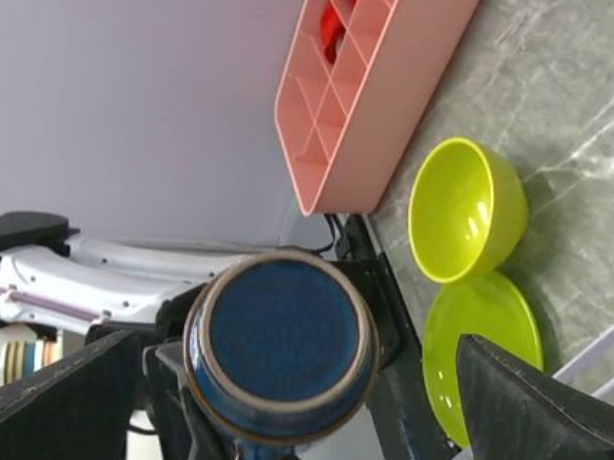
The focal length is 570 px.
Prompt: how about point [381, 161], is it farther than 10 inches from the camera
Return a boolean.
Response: True

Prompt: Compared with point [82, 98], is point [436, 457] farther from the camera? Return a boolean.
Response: False

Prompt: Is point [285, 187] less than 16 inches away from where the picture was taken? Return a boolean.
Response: False

